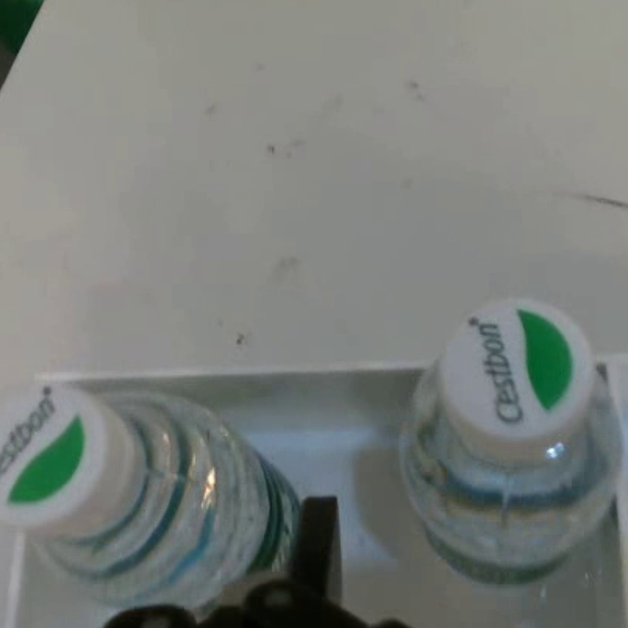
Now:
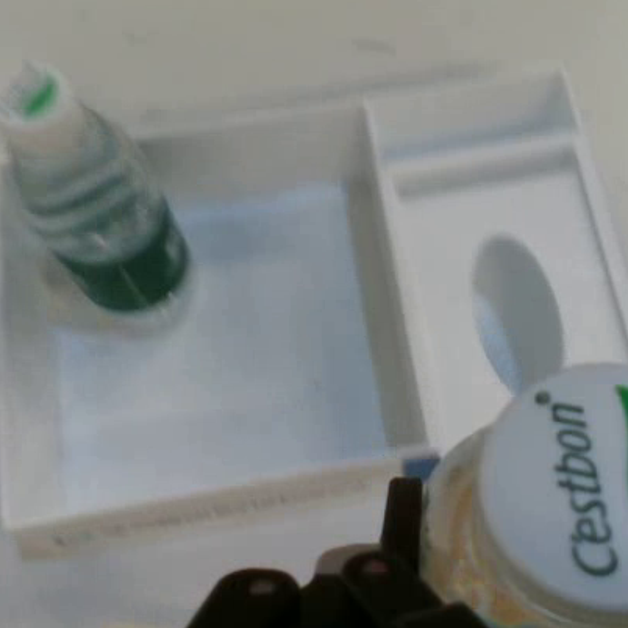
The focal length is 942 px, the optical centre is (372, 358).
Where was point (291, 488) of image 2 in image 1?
out of view
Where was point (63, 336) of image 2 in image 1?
hidden
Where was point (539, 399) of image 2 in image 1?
moved
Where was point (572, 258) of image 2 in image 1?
out of view
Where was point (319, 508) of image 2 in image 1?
out of view
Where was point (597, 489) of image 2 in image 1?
moved
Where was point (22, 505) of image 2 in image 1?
out of view
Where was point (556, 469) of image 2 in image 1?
moved
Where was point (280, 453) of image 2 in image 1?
out of view
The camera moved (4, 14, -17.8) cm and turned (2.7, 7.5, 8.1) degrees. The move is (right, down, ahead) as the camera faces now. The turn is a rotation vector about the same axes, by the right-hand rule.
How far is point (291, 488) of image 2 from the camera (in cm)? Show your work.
Match in image 1: out of view, so can't triangulate
Estimated depth ≈ 42.6 cm
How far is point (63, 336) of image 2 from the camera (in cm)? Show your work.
Match in image 1: hidden, so can't triangulate
Estimated depth ≈ 53.0 cm
